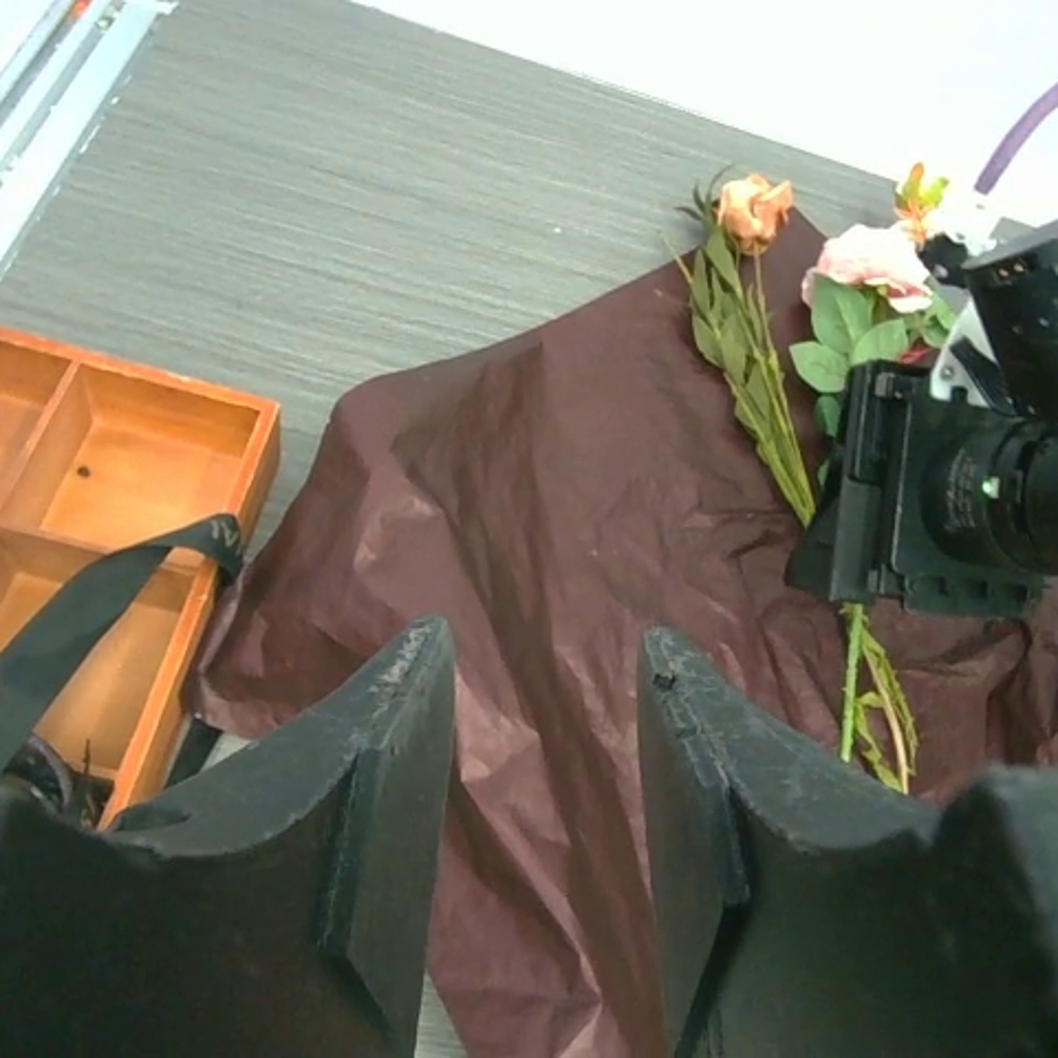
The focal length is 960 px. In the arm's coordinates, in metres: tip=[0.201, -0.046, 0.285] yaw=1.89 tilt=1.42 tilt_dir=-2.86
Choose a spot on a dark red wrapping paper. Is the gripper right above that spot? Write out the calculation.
Dark red wrapping paper: at (538, 501)
Where the gripper would land: (375, 922)
Offset right in the image ≈ 0.062 m
Offset up in the image ≈ 0.197 m
Image right, in the arm's axes = (cos(yaw), sin(yaw)) = (cos(1.89), sin(1.89)) = (-0.314, 0.949)
Image up, in the arm's axes = (-sin(yaw), cos(yaw)) = (-0.949, -0.314)
Move = offset right * image right + offset up * image up = 0.062 * (-0.314, 0.949) + 0.197 * (-0.949, -0.314) = (-0.206, -0.003) m
Goal = tip + move = (0.201, -0.046) + (-0.206, -0.003) = (-0.005, -0.049) m
Length of the move = sqrt((-0.206)^2 + (-0.003)^2) = 0.206 m
Lined up (within 0.02 m)? 0.206 >= 0.02, so no
